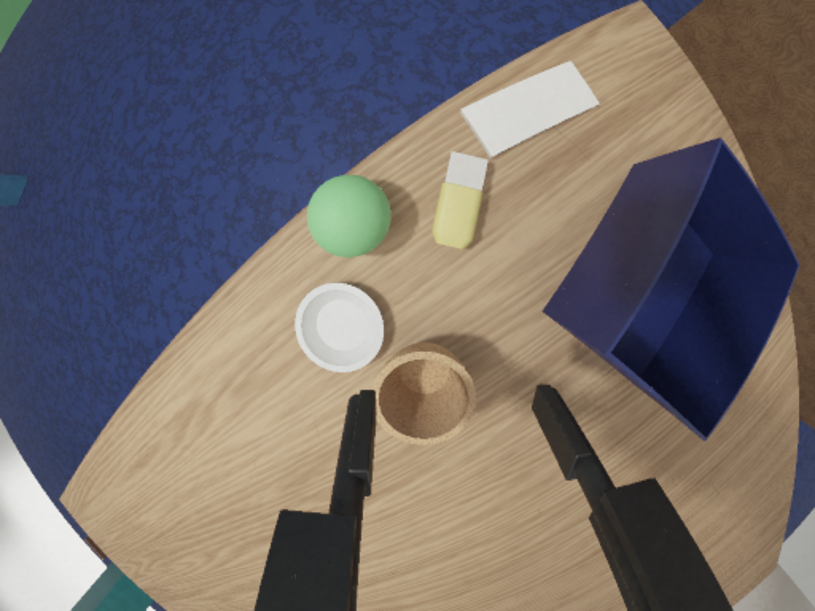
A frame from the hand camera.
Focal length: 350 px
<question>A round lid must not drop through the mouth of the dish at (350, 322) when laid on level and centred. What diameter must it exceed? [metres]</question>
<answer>0.045 meters</answer>
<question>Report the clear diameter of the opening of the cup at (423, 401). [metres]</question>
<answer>0.044 meters</answer>
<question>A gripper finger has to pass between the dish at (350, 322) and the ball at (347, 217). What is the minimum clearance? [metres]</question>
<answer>0.017 meters</answer>
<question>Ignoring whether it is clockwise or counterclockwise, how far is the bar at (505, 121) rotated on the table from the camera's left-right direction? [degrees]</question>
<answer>31 degrees</answer>
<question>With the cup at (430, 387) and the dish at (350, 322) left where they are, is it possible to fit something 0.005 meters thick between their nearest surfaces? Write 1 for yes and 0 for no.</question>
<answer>1</answer>
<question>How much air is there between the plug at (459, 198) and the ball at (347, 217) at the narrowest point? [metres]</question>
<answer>0.023 meters</answer>
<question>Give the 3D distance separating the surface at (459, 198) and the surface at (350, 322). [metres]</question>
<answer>0.093 meters</answer>
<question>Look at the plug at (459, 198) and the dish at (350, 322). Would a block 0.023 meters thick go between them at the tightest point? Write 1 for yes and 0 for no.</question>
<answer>1</answer>
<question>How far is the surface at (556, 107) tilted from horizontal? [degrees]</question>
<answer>0 degrees</answer>
